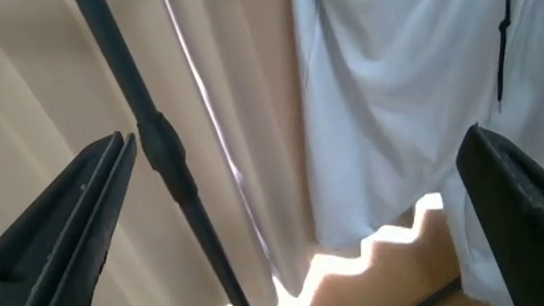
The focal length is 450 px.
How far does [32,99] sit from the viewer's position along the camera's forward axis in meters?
0.536

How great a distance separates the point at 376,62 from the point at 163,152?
30.0 centimetres

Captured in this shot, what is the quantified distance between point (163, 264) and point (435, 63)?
0.604m

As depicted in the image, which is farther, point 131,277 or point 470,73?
point 131,277

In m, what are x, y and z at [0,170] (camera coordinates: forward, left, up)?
(0.563, 0.351, -0.022)

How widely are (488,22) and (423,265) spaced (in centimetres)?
80.8

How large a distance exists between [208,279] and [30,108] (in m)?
0.547

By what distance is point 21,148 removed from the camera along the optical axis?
0.552m

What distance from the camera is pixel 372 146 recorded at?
56.3 centimetres

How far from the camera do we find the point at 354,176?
2.028ft

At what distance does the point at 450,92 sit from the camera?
1.529 ft

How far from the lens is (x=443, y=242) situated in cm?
112.5

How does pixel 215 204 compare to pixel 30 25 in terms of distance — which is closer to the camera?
pixel 30 25

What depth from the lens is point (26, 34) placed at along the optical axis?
504mm

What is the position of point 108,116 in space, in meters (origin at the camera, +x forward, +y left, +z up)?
(0.623, 0.231, 0.052)

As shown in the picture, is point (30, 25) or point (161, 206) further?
point (161, 206)

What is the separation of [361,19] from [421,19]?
0.184ft

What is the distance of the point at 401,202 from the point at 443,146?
0.122 metres

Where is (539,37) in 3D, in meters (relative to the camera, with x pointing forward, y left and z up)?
(0.389, -0.231, 0.100)

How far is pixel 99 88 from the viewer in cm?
58.7

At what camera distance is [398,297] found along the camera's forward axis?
103.8cm
